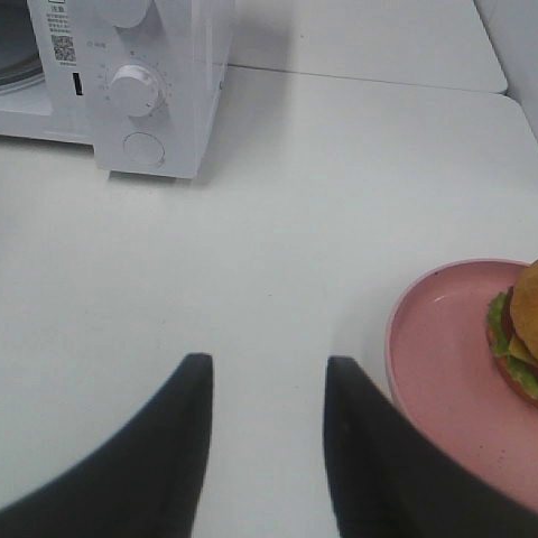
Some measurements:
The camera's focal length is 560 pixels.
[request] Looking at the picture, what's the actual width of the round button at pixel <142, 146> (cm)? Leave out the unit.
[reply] 3.2
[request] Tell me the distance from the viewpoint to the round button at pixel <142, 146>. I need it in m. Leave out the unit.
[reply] 0.442
